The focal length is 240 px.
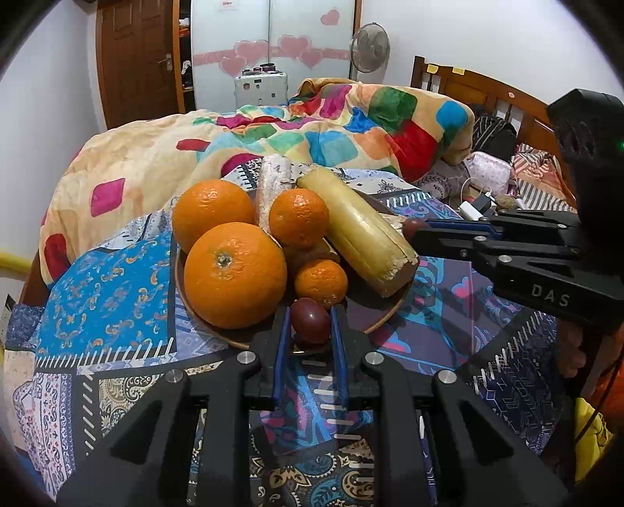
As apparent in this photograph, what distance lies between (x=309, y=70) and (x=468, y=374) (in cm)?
216.9

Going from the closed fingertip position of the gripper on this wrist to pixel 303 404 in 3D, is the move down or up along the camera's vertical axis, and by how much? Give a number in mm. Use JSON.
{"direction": "down", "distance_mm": 51}

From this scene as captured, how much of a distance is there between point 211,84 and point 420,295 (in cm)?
198.1

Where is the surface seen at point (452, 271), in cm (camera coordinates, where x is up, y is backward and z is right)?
(-1.8, -19.1, 12.7)

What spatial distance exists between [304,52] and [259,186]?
6.712 feet

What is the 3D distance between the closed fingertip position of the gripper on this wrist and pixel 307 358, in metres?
0.031

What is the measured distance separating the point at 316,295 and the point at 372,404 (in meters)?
0.081

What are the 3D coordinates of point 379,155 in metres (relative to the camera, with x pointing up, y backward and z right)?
(0.220, -0.501, 0.151)

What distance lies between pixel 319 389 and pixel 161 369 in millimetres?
106

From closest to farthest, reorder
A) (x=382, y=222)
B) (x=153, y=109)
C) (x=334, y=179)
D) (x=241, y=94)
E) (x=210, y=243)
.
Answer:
1. (x=210, y=243)
2. (x=382, y=222)
3. (x=334, y=179)
4. (x=241, y=94)
5. (x=153, y=109)

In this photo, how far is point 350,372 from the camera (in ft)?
0.236

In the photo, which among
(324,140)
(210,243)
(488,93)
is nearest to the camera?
(210,243)

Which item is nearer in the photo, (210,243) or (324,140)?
(210,243)

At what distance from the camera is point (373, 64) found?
1.312m

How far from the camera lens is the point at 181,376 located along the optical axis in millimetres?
62

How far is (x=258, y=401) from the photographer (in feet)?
0.209

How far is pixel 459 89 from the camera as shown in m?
0.949

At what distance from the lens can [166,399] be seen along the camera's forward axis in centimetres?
5.2

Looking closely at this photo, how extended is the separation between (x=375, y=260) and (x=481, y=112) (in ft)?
4.135

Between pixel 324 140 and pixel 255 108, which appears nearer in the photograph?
pixel 324 140

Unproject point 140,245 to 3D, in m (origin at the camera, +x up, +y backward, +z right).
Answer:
(0.007, -0.203, -0.180)

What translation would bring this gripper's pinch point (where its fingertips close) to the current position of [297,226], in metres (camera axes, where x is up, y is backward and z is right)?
(0.049, -0.003, -0.008)

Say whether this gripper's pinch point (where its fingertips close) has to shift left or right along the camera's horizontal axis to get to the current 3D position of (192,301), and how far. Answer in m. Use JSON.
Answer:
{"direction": "left", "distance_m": 0.066}

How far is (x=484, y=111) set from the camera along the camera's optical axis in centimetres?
83.2

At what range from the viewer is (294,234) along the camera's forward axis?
13.5 centimetres

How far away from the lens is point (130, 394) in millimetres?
104

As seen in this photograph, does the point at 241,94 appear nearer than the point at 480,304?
No
